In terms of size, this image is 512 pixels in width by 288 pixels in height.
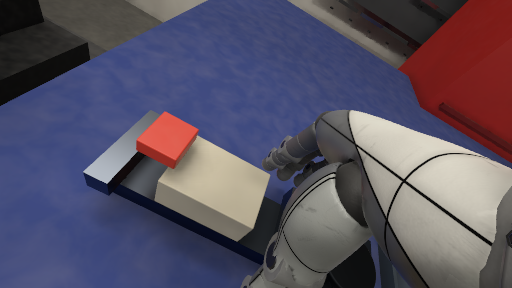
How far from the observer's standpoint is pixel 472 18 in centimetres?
105.9

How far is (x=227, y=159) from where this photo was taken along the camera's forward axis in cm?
32.7

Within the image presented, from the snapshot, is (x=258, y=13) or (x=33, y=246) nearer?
(x=33, y=246)

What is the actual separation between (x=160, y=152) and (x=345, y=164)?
0.221m

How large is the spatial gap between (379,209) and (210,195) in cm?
24.3

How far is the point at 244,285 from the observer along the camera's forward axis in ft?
0.423

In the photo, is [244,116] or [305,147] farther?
[244,116]

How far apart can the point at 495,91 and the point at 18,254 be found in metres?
1.484

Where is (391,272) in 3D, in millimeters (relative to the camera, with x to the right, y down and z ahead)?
(249, 236, 418)

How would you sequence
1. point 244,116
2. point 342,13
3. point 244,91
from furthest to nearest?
point 342,13
point 244,91
point 244,116

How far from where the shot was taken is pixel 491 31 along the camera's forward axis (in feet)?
3.017

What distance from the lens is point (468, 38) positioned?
1.018 m

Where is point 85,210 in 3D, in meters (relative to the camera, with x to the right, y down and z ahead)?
(-0.231, 0.090, 0.308)

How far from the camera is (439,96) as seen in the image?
1.025 m

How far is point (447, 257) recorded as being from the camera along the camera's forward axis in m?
0.048

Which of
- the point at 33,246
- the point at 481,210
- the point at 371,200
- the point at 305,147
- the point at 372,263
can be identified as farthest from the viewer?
the point at 372,263

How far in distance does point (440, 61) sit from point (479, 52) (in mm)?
194

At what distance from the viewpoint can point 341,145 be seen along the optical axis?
96 mm

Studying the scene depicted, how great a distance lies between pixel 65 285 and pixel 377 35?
6.840 ft

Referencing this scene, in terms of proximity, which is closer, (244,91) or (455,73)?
(244,91)

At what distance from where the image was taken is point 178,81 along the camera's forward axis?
1.726 ft

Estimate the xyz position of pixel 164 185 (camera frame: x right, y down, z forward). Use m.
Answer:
(-0.109, 0.050, 0.272)

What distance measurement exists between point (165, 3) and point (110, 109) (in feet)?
6.767
